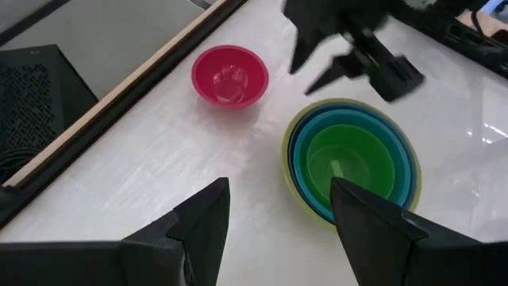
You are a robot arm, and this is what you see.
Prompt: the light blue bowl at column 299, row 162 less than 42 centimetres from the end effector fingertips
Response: Yep.

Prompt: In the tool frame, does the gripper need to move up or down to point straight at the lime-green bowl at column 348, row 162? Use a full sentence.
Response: In the gripper's frame, pointing straight at the lime-green bowl at column 348, row 162 requires the gripper to move down.

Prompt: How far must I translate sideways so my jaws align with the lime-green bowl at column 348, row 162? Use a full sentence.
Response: The left/right gap between the gripper fingers and the lime-green bowl at column 348, row 162 measures 13.2 centimetres to the right.

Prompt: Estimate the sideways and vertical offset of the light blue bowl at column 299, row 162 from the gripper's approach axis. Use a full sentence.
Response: The in-plane displacement from the gripper axis to the light blue bowl at column 299, row 162 amounts to 4.5 centimetres to the right and 8.0 centimetres down.

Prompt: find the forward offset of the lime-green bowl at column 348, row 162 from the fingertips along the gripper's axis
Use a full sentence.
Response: In the gripper's forward direction, the gap from the tips to the lime-green bowl at column 348, row 162 measures 26.8 centimetres.

